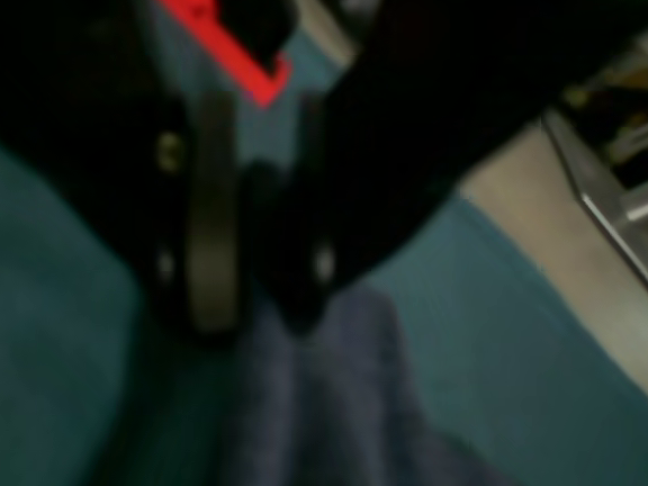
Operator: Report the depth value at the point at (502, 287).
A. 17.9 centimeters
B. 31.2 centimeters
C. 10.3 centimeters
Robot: B
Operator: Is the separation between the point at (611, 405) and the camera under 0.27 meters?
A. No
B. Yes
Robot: A
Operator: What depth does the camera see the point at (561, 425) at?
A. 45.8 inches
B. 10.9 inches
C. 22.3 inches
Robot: B
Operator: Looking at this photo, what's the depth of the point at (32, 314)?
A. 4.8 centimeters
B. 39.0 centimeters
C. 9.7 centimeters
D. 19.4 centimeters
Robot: C
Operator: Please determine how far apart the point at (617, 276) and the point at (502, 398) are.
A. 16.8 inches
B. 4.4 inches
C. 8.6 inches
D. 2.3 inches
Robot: A
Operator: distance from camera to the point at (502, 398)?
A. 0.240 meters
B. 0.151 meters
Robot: A
